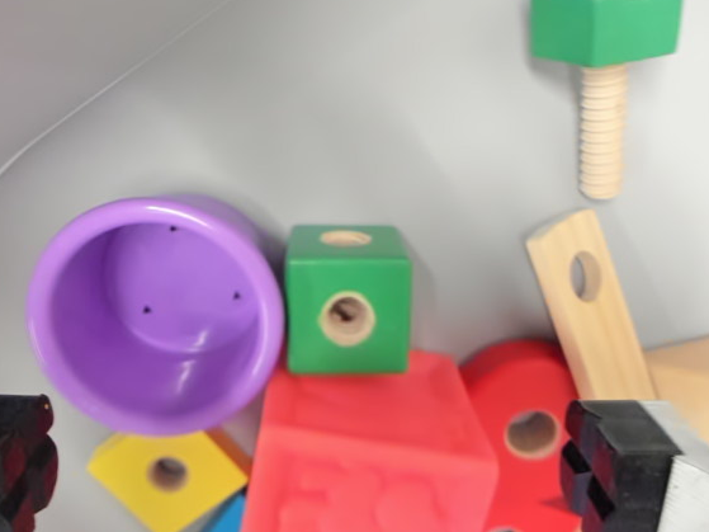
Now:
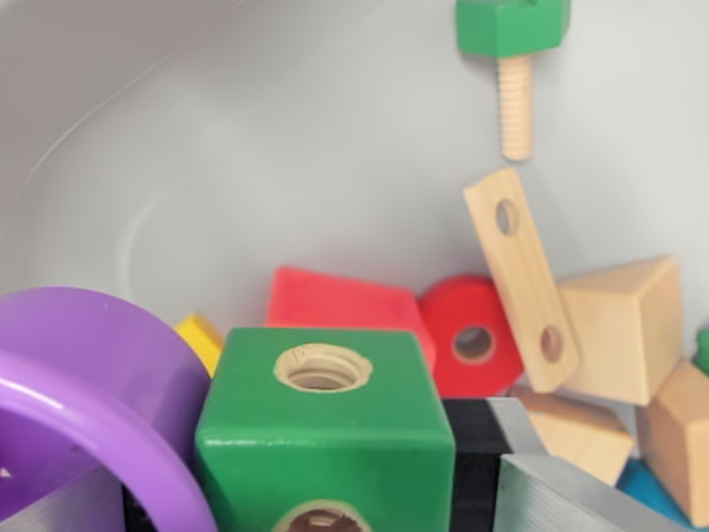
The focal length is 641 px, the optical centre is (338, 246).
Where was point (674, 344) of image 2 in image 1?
out of view
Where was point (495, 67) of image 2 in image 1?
[575, 81]
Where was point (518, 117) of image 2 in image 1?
[605, 145]
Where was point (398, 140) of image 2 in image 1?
[445, 169]
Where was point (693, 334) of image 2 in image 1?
out of view
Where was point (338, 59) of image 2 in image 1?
[370, 63]
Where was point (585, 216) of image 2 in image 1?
[680, 272]
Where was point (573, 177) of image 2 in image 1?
[669, 222]
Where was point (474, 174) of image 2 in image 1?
[541, 215]
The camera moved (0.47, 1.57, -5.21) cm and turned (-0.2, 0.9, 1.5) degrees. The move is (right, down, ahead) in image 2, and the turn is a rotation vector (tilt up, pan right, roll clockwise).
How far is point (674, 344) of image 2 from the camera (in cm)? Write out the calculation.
Match in image 1: out of view, so can't triangulate
Estimated depth ≈ 25.4 cm
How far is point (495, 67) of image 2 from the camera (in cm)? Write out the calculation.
Match in image 1: (575, 81)
Lens distortion: small
Without the rotation = (575, 81) rotated by (0.2, -0.9, -1.5) degrees = (559, 74)
Disparity in x = 559 − 495 = 64 px
Pixels from centre = 559 − 338 = 221 px
Depth = (focal length × move right − pixels from centre × move ahead) ÷ disparity = (641 × 0.47 − 221 × (-5.21)) ÷ 64 = (301.27 − (-1151.41)) ÷ 64 = 1452.68 ÷ 64 = 22.7 cm
